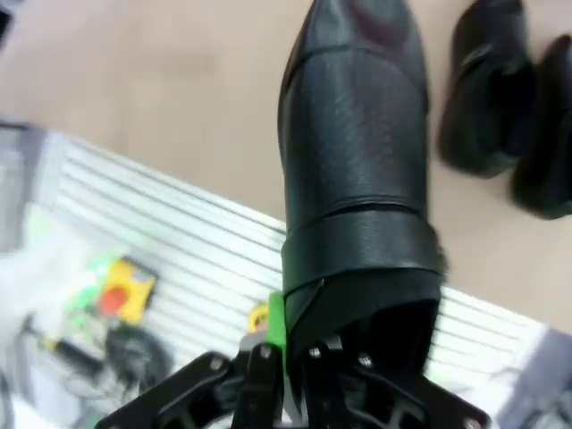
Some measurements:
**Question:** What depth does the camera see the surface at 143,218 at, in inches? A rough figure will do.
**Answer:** 20 in.

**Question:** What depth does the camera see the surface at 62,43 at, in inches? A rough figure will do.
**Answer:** 13 in.

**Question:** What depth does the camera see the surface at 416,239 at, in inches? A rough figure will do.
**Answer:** 4 in.

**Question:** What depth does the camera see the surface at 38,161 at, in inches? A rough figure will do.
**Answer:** 20 in.

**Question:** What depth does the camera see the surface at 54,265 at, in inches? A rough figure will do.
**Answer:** 17 in.

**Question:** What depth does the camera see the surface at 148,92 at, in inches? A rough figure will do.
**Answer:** 13 in.

